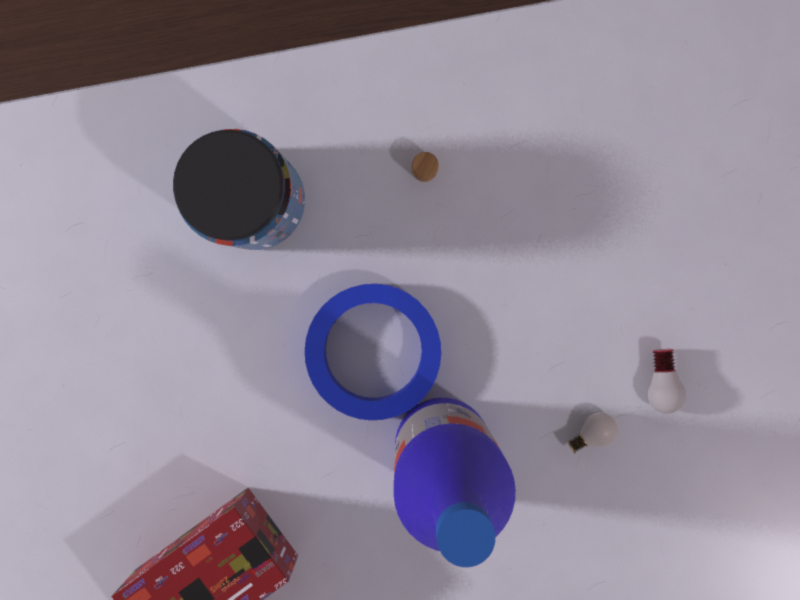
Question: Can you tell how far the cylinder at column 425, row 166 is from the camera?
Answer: 80.4 centimetres

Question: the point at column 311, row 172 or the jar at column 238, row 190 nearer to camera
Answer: the jar at column 238, row 190

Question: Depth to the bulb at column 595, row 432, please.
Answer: 81.2 centimetres

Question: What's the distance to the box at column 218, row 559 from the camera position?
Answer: 76.5 centimetres

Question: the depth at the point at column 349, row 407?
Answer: 81.3 centimetres

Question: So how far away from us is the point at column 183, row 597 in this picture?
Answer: 76.6 centimetres

